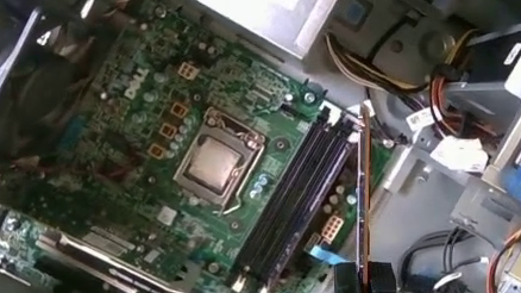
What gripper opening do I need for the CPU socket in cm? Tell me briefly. To fit around the CPU socket, the fingers should spread 5.0 cm.
